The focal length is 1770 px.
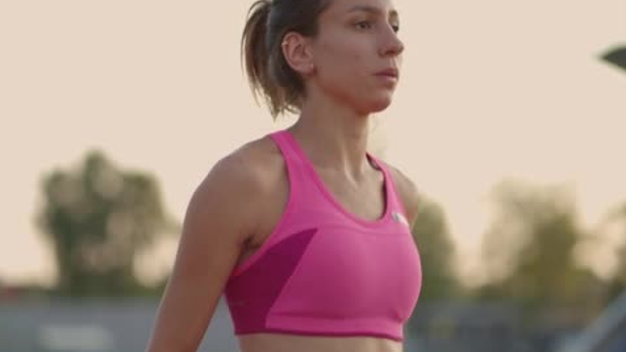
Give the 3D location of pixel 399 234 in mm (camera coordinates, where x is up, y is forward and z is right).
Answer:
(-102, 3093, 151)

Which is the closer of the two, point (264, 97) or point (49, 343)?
point (264, 97)

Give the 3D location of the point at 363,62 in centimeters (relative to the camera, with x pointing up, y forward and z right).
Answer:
(19, 302, 9)

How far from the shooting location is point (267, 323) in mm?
2976

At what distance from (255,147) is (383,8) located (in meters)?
0.33

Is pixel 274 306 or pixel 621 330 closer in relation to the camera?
pixel 274 306

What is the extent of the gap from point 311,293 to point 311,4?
20.3 inches

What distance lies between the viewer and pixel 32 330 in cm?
7780

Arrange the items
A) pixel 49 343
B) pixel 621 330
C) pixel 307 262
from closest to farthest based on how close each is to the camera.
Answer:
pixel 307 262 → pixel 621 330 → pixel 49 343

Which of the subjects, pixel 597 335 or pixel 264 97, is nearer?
pixel 264 97

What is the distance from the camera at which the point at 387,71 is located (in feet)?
9.91

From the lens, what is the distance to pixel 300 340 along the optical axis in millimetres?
2965

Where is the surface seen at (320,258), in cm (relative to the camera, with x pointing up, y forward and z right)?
(-14, 293, 1)

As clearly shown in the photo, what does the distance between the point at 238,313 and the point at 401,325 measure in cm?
30

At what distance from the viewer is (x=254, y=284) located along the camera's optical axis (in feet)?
9.79

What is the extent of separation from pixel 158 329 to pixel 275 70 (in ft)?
1.68

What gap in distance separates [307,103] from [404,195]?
1.08 feet

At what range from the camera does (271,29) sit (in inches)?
124

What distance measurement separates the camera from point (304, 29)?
10.1ft

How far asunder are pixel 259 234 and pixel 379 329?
26 centimetres

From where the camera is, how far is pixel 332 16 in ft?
10.1

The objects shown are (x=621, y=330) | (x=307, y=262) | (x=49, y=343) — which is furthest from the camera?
(x=49, y=343)

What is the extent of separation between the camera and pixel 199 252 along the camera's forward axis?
2.97m
